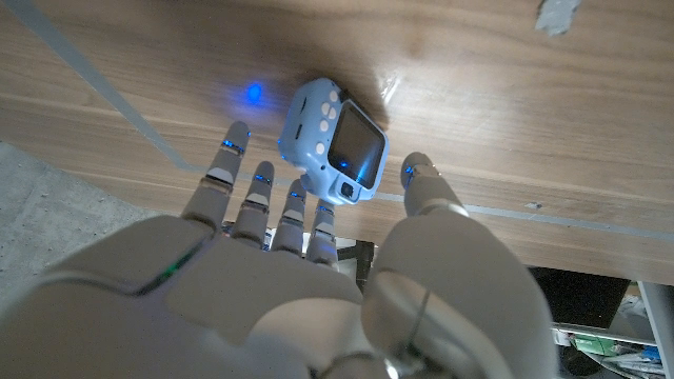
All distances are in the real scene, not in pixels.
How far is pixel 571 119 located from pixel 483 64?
81 millimetres

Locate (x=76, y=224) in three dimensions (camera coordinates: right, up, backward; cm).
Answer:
(-43.9, -4.7, -40.0)

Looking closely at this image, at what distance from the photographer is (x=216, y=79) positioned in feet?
0.523

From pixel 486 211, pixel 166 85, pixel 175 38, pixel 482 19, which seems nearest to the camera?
pixel 482 19

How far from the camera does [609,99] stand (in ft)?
0.450

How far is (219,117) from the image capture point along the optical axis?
19.5cm

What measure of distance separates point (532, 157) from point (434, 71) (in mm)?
126

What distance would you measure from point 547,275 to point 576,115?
32.13 inches

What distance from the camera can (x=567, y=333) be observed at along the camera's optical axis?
5.440 feet

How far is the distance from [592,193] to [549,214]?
5.9 centimetres

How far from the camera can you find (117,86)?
178mm

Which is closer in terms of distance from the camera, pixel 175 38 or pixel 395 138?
pixel 175 38

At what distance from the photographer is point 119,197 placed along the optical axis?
459 mm

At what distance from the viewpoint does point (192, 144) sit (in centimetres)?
24.2

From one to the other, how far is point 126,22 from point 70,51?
0.062 metres

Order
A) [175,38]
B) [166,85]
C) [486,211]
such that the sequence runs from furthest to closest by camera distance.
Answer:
[486,211] → [166,85] → [175,38]

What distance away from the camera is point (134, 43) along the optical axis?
0.468 feet

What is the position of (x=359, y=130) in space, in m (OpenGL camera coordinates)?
(0.018, 0.040, -0.156)

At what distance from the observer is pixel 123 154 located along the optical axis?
0.280 meters

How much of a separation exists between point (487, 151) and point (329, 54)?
147mm

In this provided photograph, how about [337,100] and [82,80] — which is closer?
[337,100]

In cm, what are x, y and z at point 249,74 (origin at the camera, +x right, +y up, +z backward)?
(-5.4, 7.3, -15.2)

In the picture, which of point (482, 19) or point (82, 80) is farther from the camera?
point (82, 80)
